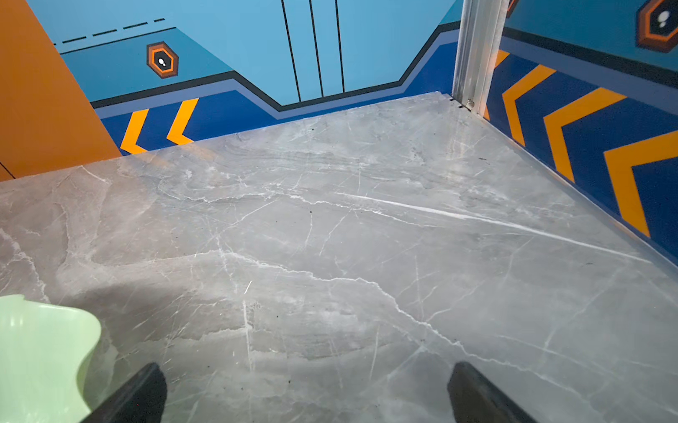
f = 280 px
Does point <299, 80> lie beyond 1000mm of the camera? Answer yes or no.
no

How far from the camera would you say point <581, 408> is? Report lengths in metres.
0.150m

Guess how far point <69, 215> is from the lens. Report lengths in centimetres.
32.1cm

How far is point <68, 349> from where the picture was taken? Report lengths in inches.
5.3in

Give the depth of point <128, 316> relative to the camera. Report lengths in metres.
0.207m

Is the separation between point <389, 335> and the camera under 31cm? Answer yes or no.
yes

